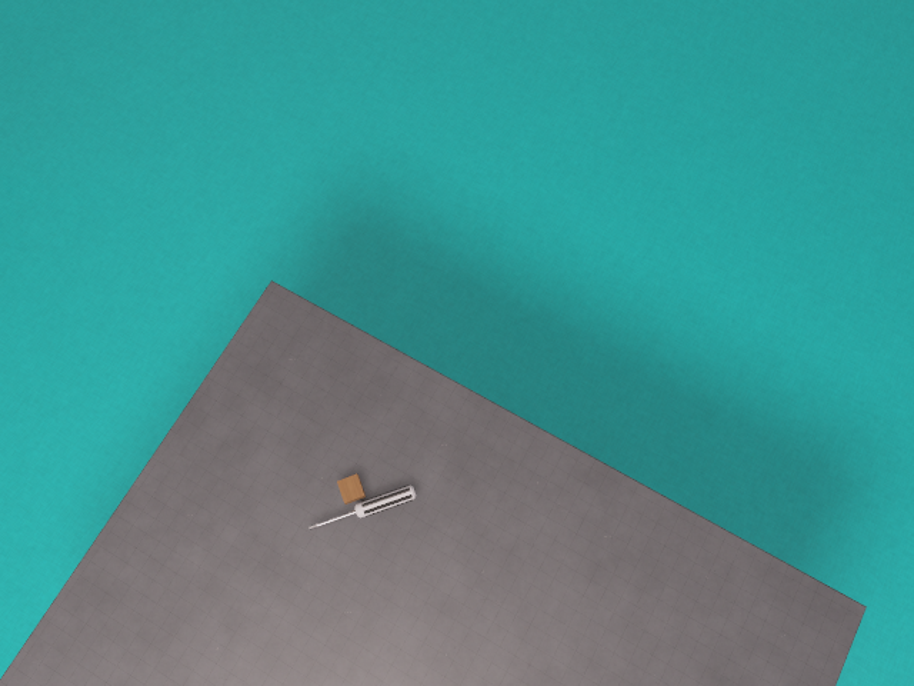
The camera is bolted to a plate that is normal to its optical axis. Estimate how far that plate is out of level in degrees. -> 17°
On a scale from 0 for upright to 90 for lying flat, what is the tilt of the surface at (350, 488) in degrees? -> 90°
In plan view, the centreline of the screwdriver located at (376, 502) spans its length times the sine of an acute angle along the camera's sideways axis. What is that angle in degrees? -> 72°
